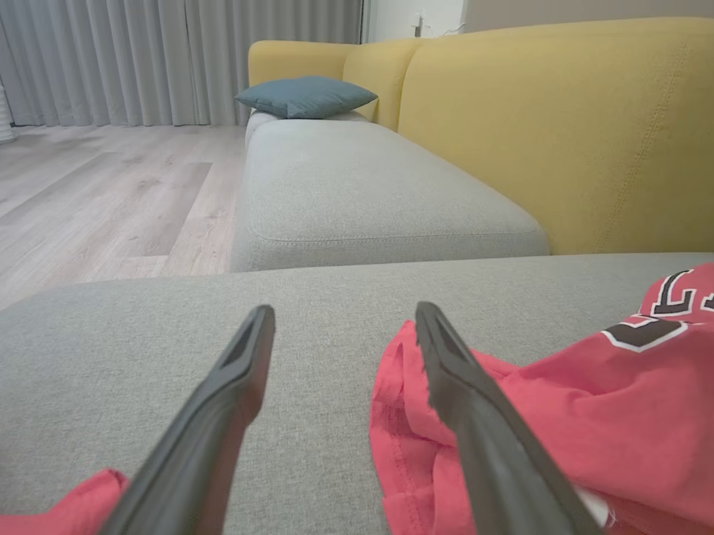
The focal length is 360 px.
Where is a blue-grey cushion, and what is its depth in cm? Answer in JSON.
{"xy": [305, 96], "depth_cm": 151.5}
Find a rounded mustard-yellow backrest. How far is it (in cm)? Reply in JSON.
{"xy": [574, 134], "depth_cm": 63.7}
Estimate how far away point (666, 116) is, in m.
0.511
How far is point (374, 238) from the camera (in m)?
0.579
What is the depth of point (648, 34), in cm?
53.1
